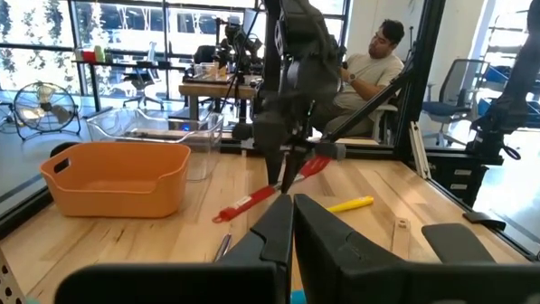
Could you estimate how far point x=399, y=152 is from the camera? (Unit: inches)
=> roughly 30.2in
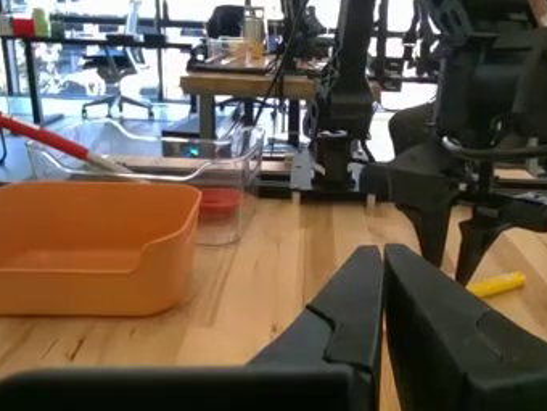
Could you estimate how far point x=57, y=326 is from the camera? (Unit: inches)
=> roughly 18.3in
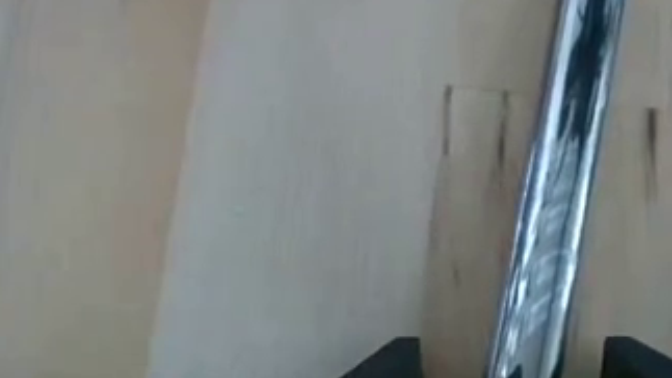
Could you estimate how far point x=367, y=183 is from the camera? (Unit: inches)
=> roughly 4.2in
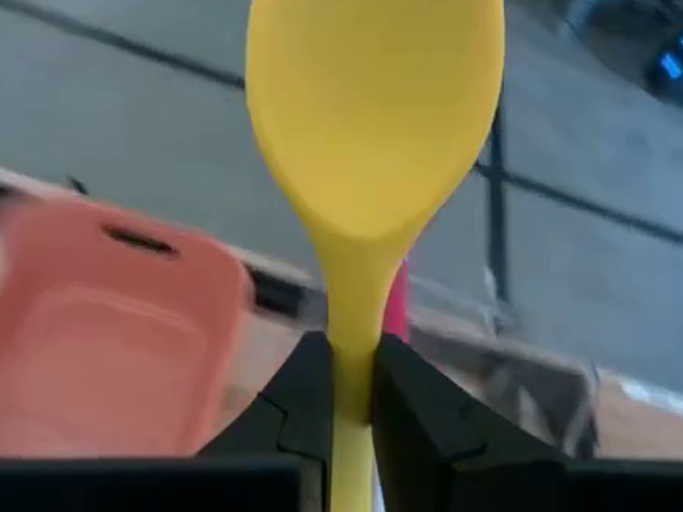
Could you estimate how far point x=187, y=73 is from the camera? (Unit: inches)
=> roughly 75.3in
